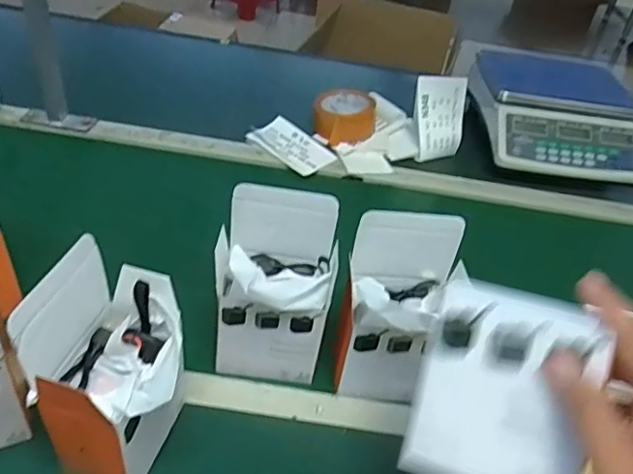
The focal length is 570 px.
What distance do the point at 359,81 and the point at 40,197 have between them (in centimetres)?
77.3

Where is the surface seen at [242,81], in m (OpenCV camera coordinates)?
(-0.178, -0.374, 1.367)

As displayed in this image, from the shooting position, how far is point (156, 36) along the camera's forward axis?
4.131 feet

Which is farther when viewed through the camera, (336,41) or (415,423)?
(336,41)

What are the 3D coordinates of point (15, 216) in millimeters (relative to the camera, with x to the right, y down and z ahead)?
(-514, -35, 968)

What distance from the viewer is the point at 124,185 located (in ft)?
3.433

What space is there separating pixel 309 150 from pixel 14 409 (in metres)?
0.559

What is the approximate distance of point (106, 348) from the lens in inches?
17.03

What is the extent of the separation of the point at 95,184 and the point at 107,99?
340 millimetres

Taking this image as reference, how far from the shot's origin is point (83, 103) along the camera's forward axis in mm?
1264

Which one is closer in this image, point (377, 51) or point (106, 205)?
point (106, 205)

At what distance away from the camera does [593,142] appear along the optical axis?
885 mm

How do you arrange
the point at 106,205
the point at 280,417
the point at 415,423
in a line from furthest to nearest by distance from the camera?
the point at 106,205 → the point at 280,417 → the point at 415,423

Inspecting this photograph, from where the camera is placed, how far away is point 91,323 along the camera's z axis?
1.448 feet

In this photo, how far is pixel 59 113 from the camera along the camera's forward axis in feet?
2.790

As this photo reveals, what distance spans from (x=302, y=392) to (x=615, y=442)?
318 mm

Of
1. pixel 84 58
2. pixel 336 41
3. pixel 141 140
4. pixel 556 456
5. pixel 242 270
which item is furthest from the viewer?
pixel 336 41

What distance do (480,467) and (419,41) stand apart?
5.140ft

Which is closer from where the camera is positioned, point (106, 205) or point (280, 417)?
point (280, 417)

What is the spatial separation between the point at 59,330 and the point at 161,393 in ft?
0.279

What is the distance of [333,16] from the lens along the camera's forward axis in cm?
167.5

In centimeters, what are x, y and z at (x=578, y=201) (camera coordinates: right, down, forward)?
(42.0, -5.7, 91.0)

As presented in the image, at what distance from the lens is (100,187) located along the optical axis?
3.385ft
